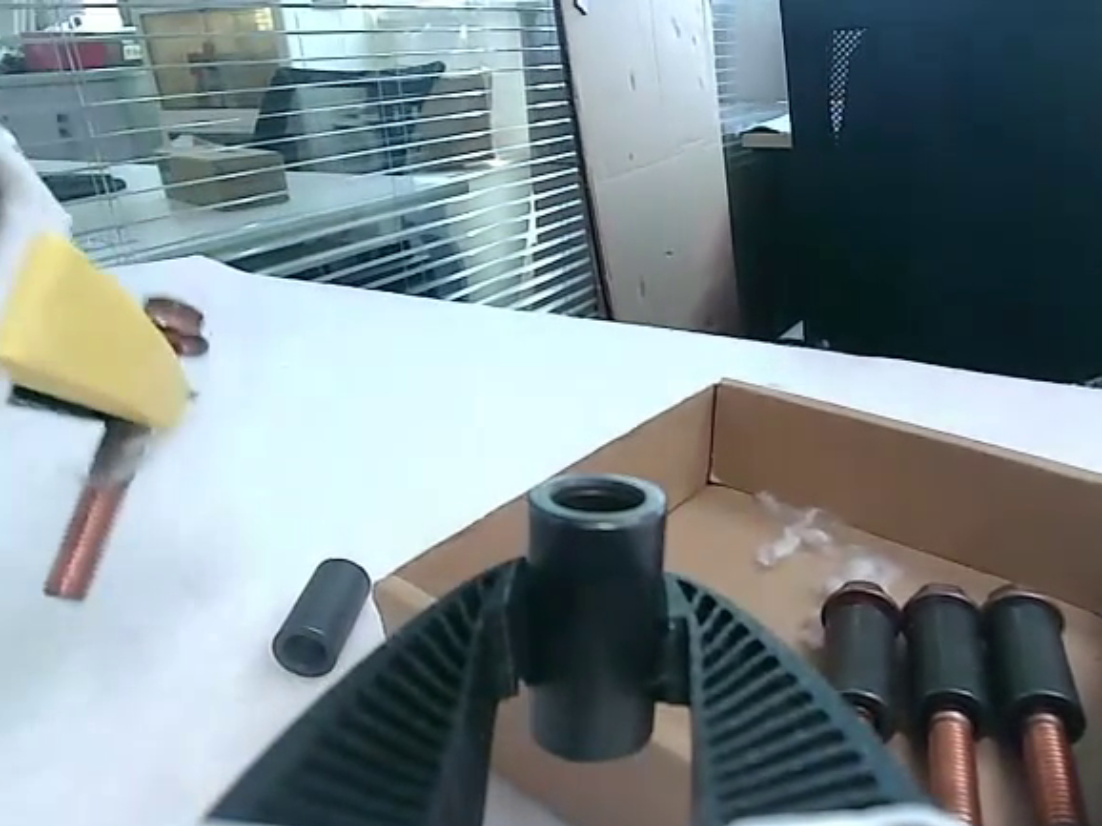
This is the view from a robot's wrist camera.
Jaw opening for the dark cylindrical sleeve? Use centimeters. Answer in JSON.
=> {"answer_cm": 1.8}
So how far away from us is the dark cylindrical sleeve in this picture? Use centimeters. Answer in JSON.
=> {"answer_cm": 10.8}
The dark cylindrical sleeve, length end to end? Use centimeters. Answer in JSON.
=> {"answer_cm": 4.0}
